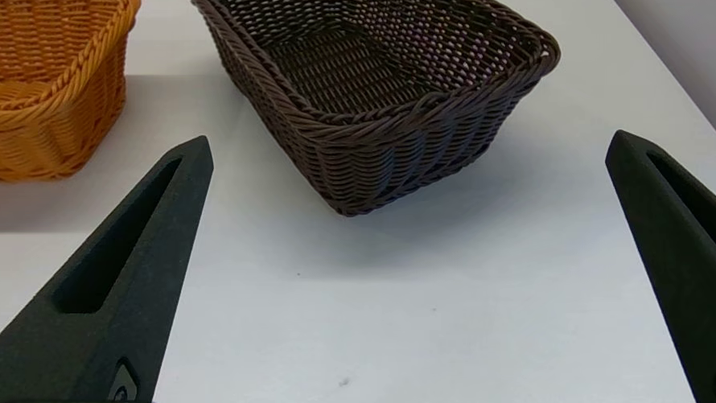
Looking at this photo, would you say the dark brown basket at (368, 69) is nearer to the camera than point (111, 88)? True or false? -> false
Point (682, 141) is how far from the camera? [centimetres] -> 41.6 centimetres
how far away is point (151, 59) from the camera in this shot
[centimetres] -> 53.3 centimetres
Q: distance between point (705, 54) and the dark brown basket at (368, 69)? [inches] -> 12.7 inches
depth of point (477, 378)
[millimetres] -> 280 millimetres
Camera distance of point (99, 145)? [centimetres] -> 42.8 centimetres
